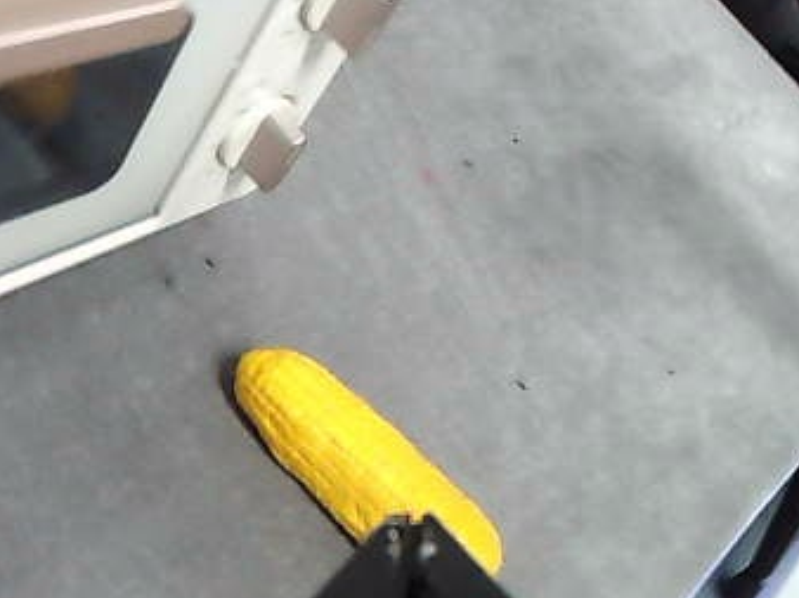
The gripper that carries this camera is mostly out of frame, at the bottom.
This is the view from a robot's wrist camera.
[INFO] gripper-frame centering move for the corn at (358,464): 0.021 m left, 0.123 m down.
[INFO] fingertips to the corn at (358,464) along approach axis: 0.268 m.
